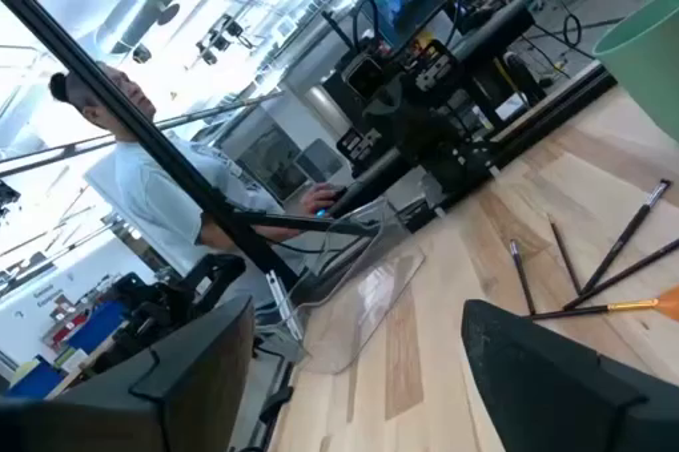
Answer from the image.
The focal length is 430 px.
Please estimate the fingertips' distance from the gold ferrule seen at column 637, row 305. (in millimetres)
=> 297 mm
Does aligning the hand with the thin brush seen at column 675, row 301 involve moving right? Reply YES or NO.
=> YES
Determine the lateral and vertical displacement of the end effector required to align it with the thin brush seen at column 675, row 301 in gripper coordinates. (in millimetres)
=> 231 mm to the right, then 85 mm down
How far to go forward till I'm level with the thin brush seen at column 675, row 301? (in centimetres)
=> 16.4 cm
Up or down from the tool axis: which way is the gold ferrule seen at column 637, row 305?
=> down
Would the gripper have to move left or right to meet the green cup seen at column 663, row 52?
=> right
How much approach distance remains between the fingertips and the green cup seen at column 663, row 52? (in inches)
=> 11.7 in
